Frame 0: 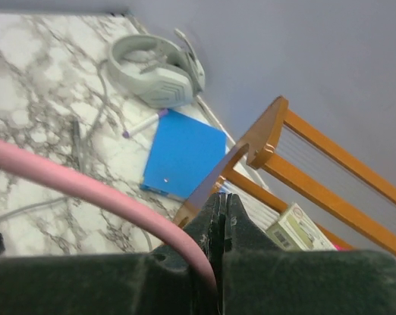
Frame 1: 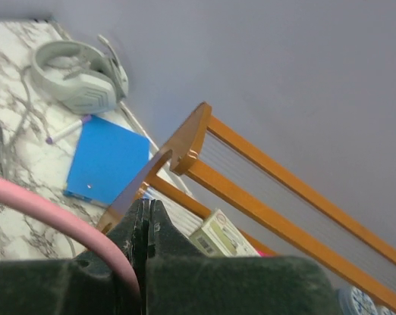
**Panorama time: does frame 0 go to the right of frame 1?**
no

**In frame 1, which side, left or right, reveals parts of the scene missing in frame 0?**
right

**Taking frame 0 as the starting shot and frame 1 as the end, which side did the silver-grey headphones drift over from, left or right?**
right

